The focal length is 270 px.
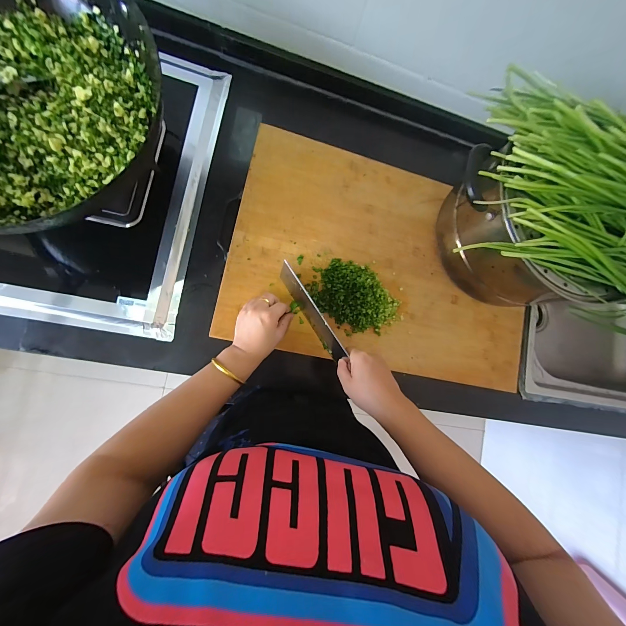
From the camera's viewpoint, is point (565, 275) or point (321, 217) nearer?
point (565, 275)

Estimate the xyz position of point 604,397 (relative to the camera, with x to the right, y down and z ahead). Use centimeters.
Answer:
(65.5, 19.0, 60.3)

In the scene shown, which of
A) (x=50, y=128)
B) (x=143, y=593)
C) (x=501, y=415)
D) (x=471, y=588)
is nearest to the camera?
(x=143, y=593)

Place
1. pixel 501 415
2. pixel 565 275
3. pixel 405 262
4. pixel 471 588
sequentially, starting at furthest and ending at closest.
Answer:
pixel 501 415 > pixel 405 262 > pixel 565 275 > pixel 471 588

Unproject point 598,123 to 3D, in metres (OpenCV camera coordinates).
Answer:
(0.347, -0.230, 0.324)

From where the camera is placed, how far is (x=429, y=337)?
1.679ft

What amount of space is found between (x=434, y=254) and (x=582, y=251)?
21.2 cm

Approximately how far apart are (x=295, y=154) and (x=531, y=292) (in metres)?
0.525

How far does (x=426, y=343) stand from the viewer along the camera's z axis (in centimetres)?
50.9

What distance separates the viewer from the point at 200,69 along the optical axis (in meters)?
0.477

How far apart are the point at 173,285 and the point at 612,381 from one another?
119.6 cm

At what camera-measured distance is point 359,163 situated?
509 mm

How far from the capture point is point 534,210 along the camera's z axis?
342 mm

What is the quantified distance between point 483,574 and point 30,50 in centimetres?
67.5

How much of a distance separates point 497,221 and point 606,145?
0.130 m

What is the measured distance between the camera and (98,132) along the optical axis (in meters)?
0.328

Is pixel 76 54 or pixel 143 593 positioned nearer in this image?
pixel 143 593

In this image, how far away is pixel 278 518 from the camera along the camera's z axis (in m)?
0.167

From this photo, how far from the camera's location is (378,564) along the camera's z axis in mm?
156

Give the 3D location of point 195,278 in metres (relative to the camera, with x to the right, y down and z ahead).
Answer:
(-0.197, -0.059, 0.447)

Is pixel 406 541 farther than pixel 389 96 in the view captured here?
No

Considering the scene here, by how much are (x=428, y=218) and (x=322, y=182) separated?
219 mm

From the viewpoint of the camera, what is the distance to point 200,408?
12.61 inches
